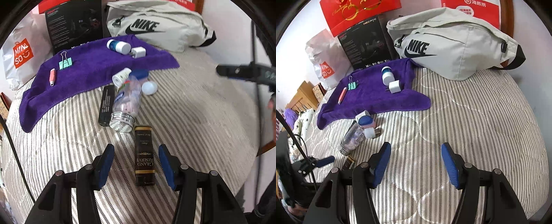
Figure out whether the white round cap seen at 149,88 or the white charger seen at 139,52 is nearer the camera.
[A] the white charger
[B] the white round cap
[B]
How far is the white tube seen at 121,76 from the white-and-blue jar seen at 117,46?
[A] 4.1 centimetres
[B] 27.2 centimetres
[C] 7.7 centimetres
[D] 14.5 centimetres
[D]
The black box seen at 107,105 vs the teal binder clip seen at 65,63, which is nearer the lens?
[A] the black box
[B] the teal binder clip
[A]
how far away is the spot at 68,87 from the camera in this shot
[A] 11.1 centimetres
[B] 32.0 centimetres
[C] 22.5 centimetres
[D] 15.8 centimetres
[D]
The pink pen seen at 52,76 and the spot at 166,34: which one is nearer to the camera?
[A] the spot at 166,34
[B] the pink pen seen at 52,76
[B]
